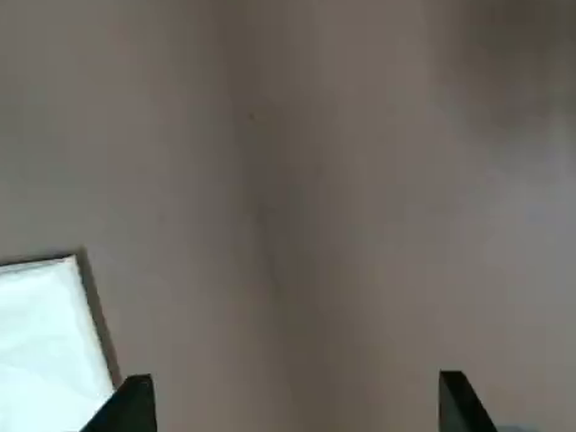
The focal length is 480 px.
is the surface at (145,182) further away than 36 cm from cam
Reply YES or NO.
YES.
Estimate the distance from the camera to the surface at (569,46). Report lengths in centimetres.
51.4 cm, roughly.
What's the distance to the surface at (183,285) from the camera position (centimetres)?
61.4 cm or so.
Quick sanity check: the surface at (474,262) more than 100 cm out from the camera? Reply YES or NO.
NO.
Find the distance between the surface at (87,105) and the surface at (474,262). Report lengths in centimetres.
Best guess: 49.5 cm.
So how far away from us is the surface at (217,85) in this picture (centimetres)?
Maybe 54.9 cm.
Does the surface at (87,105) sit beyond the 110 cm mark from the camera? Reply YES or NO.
NO.
